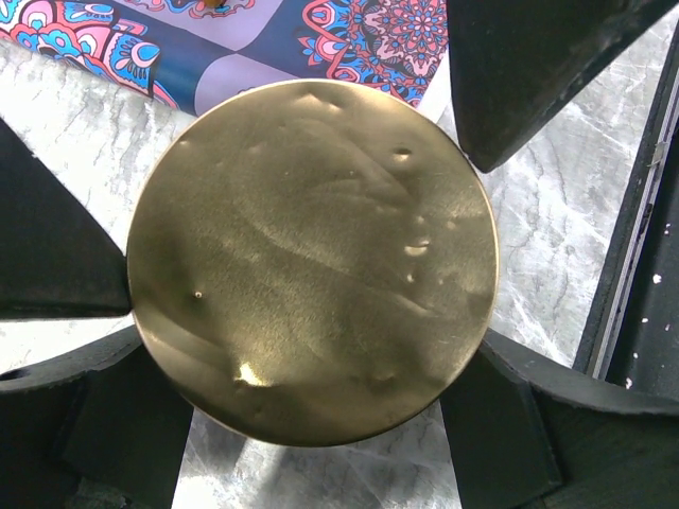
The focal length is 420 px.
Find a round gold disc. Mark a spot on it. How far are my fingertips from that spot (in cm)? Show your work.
Where the fingertips would meet: at (321, 306), depth ≈ 14.9 cm
Round gold disc: at (312, 246), depth ≈ 8.8 cm
Forward = object depth − fingertip depth = 8.8 − 14.9 = -6.1 cm
Right of the fingertips ≈ 0.1 cm
Down from the fingertips ≈ -2.0 cm
Total distance = √(forward² + right² + down²) = √((-6.1)² + 0.1² + (-2.0)²) = 6.4 cm
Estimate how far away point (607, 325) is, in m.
0.154
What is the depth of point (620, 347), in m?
0.151
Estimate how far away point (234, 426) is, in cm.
8.3
